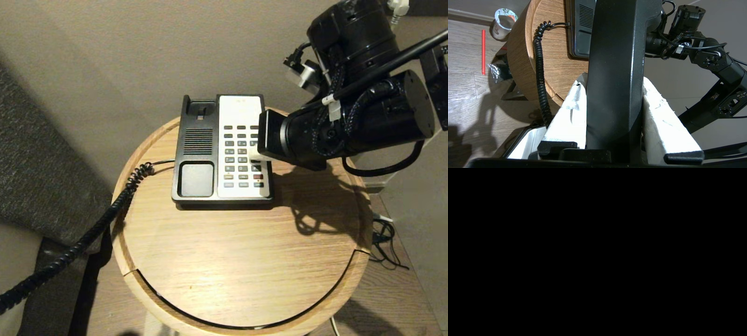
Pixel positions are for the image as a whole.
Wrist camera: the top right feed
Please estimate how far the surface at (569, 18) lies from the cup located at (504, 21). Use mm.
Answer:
It comes to 495 millimetres.
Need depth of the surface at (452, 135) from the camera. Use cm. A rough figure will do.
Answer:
Depth: 64 centimetres.
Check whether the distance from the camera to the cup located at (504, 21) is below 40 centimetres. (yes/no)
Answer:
No
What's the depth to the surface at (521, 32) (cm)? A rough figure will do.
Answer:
32 centimetres from the camera.
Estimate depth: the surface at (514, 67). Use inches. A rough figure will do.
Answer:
15 inches from the camera.
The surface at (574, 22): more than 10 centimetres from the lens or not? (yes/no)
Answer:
Yes
